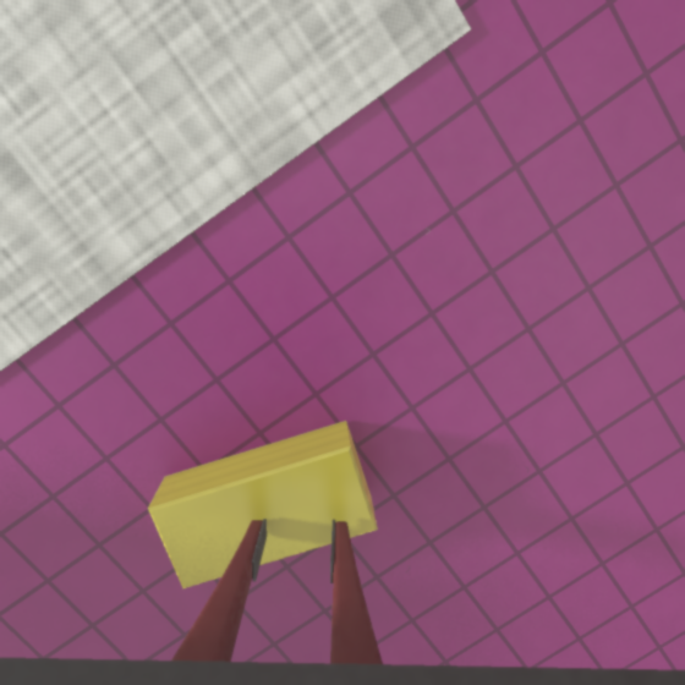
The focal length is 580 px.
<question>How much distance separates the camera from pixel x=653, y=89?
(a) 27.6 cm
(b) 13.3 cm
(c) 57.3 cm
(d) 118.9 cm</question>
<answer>(b)</answer>
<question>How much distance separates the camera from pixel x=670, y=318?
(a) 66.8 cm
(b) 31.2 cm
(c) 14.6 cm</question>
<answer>(c)</answer>
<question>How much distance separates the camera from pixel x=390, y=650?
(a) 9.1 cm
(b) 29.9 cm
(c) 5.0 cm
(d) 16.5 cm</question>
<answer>(d)</answer>
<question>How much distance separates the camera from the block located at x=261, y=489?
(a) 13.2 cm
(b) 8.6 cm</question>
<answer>(a)</answer>
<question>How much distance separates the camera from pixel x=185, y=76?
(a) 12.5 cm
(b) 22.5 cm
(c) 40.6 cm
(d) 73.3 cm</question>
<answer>(a)</answer>
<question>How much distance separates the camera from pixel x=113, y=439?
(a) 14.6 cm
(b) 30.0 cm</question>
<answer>(a)</answer>
